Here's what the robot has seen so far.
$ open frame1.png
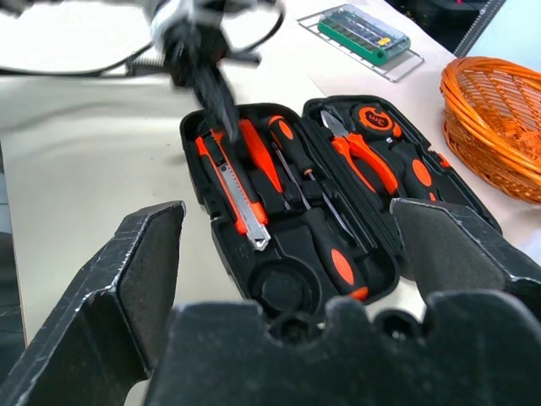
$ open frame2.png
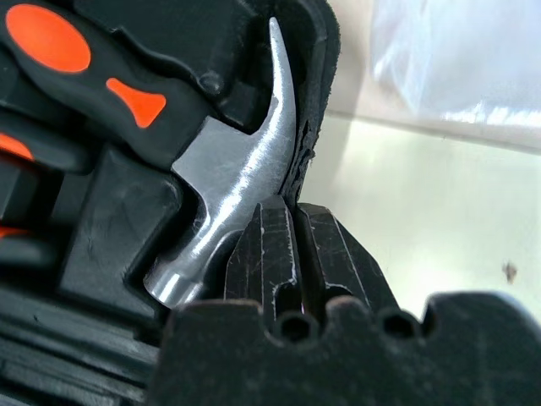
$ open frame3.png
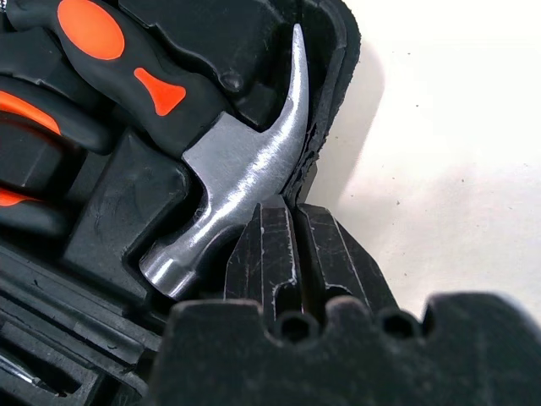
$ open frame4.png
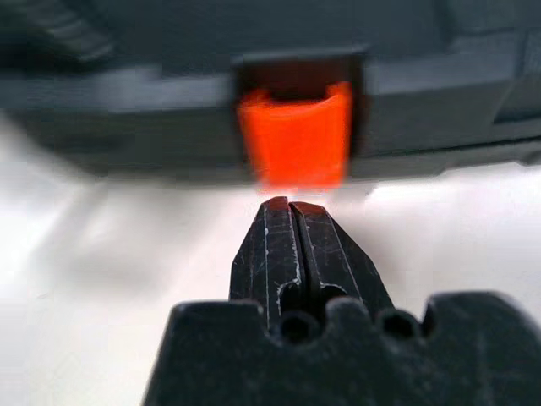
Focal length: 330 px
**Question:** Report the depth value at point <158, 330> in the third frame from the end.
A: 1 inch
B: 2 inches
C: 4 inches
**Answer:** C

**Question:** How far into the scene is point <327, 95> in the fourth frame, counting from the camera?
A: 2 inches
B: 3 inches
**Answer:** B

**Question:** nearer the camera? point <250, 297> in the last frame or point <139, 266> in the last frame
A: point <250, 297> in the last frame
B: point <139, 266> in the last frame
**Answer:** A

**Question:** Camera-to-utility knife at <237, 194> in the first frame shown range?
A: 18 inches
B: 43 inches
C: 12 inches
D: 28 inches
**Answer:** C

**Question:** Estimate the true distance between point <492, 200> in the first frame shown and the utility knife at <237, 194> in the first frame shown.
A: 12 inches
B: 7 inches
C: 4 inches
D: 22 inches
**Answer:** A

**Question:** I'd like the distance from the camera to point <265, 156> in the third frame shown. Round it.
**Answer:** 5 inches

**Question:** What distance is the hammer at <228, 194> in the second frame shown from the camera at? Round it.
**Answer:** 4 inches

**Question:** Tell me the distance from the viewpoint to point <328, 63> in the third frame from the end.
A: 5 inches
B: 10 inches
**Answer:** A

